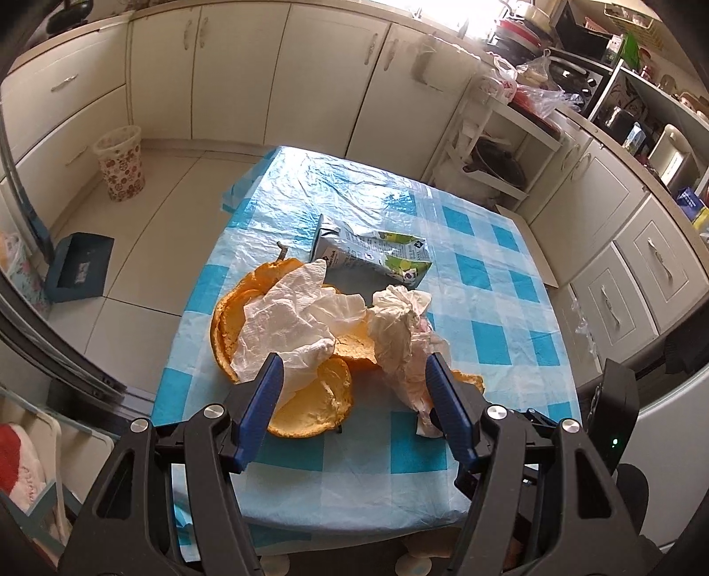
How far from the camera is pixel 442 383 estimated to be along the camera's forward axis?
95 mm

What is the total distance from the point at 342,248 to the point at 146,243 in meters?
0.824

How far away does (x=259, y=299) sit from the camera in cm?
19.7

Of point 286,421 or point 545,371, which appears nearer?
point 286,421

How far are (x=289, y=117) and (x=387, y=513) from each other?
122.1 cm

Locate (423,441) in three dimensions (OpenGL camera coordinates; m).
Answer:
(0.062, -0.135, -0.208)

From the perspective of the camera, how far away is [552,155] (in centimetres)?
77.4

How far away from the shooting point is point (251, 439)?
0.072 m

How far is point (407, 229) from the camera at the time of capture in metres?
0.375

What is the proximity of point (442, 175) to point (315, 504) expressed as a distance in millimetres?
1117

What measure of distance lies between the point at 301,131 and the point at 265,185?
33.50 inches

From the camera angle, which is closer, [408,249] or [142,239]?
[408,249]

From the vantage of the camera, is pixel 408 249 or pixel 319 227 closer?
pixel 319 227

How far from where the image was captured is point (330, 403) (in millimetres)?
183

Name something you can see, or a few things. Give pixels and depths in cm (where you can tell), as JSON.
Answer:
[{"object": "pan", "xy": [496, 164], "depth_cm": 91.8}, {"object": "crumpled white tissue", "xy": [288, 324], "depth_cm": 18.0}, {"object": "blue dustpan", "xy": [80, 266]}, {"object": "flattened drink carton", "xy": [377, 257], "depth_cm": 27.3}, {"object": "crumpled thin bag", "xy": [403, 337], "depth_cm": 17.6}, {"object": "blue-checked table", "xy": [483, 275], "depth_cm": 36.9}]

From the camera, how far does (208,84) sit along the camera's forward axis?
2.550 feet

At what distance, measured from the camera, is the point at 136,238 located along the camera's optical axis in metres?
0.710

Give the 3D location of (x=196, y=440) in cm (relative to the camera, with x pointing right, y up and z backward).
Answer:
(-4.4, -4.3, -5.9)
